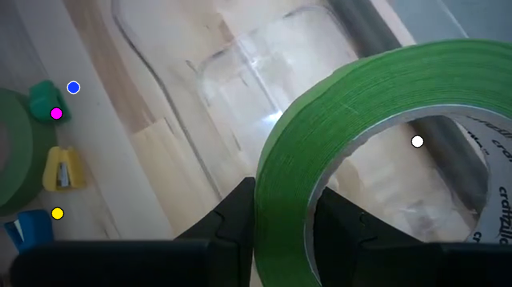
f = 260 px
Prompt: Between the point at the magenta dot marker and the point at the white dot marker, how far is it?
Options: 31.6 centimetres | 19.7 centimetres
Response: 31.6 centimetres

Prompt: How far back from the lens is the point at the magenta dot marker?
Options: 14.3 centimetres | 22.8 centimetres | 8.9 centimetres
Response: 22.8 centimetres

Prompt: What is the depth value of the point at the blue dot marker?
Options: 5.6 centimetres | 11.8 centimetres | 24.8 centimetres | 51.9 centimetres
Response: 24.8 centimetres

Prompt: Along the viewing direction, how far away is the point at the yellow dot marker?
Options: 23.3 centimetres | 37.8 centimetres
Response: 23.3 centimetres

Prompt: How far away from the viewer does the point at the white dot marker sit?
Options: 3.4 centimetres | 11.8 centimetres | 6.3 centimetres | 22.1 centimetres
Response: 22.1 centimetres

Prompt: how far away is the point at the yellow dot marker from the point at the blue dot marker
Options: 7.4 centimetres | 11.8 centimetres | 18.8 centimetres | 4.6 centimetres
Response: 11.8 centimetres

